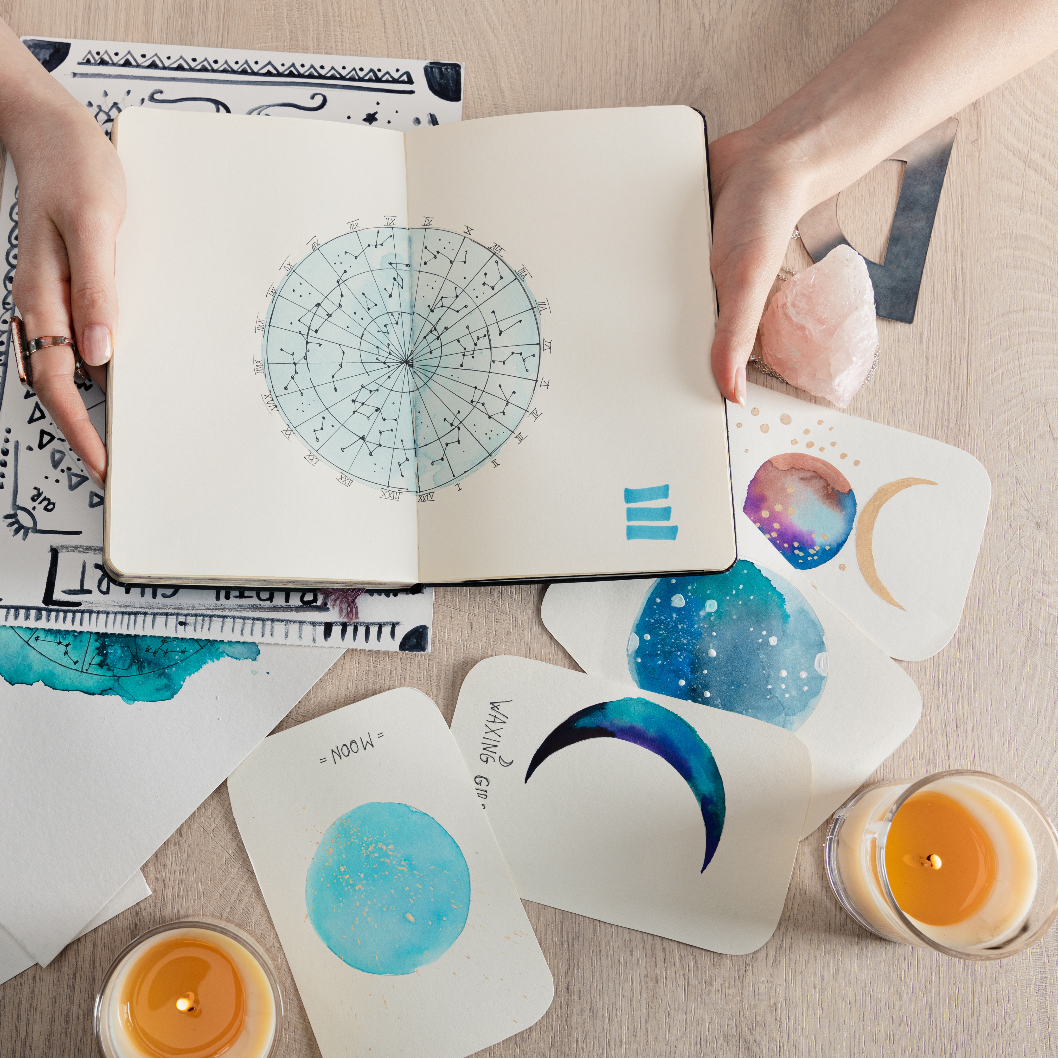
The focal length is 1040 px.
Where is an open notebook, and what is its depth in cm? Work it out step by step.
Position in the image: (415, 354)
Edges: (115, 359), (710, 340)
Apparent size = sqrt((710 - 115)^2 + (359 - 340)^2) = 595 px
Physical size ≈ 25.8 cm
Depth = focal length * physical size / apparent size = 1040 * 25.8 / 595 = 45.1 cm
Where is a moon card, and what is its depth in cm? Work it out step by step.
Position in the image: (750, 659)
Edges: (553, 586), (911, 725)
Apparent size = sqrt((911 - 553)^2 + (725 - 586)^2) = 384 px
Physical size ≈ 17.4 cm
Depth = focal length * physical size / apparent size = 1040 * 17.4 / 384 = 47.1 cm
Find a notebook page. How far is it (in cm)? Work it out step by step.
Position in the image: (583, 349)
Edges: (564, 111), (588, 573)
Apparent size = sqrt((588 - 564)^2 + (573 - 111)^2) = 463 px
Physical size ≈ 20.1 cm
Depth = focal length * physical size / apparent size = 1040 * 20.1 / 463 = 45.1 cm
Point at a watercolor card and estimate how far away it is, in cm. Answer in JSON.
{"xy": [2, 698], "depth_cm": 45.7}
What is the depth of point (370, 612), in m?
0.466
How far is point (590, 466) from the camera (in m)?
0.444
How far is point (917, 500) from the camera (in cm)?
48.2
